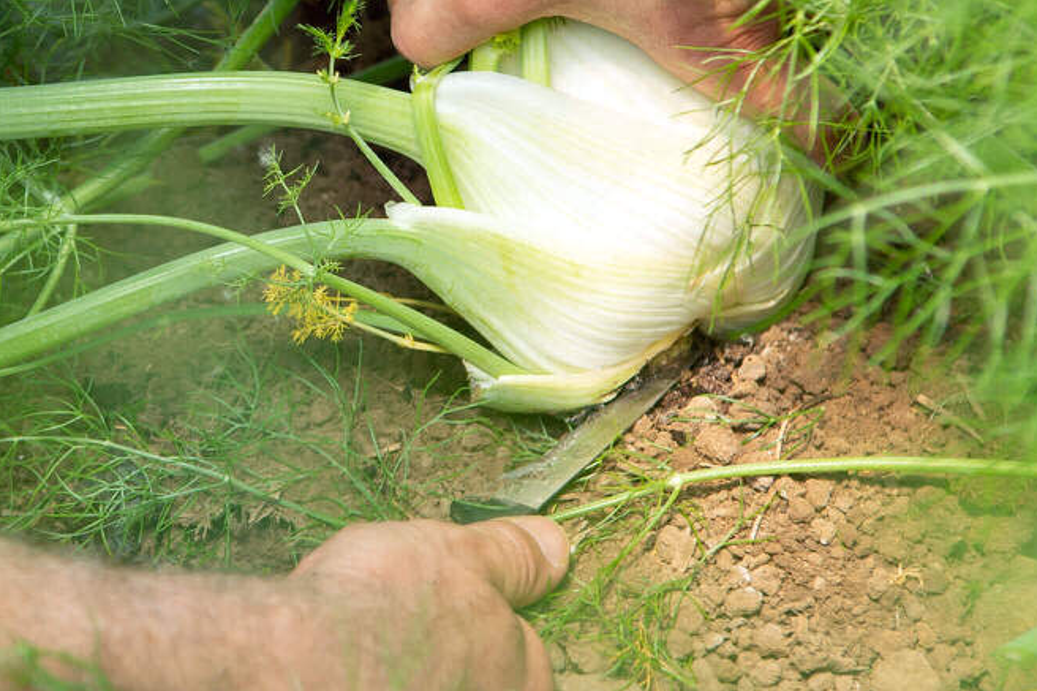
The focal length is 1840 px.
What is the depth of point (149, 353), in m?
0.646
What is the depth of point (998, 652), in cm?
49.4
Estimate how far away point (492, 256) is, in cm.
58.5
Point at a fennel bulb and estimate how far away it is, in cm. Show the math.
Location: (601, 217)
Edges: (399, 230), (810, 198)
Size in pixels = √((810 − 399)² + (230 − 198)²) = 412 px
Physical size ≈ 12.8 cm
Depth = focal length × physical size ÷ size in pixels = 1840 × 12.8 ÷ 412 = 57.2 cm
